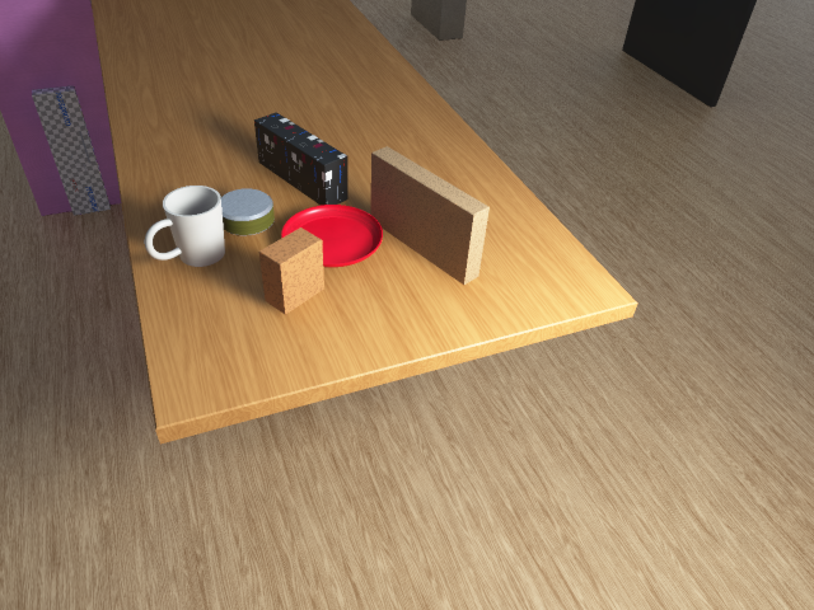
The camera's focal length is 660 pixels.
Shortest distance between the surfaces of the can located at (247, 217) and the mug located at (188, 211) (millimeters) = 20
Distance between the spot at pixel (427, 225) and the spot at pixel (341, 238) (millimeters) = 143
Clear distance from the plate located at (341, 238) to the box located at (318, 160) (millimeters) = 14
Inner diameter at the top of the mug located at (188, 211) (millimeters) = 70
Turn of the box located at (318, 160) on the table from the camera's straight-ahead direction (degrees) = 46
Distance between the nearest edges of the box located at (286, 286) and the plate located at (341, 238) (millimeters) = 12
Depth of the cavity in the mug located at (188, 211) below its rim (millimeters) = 84
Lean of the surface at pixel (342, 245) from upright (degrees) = 90
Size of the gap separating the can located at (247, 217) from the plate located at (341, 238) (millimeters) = 28
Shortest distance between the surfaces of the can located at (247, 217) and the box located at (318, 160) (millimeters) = 71
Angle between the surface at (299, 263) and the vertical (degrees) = 0
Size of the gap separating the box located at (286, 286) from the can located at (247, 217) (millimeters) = 122
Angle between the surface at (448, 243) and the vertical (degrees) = 0
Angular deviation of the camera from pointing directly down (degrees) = 48
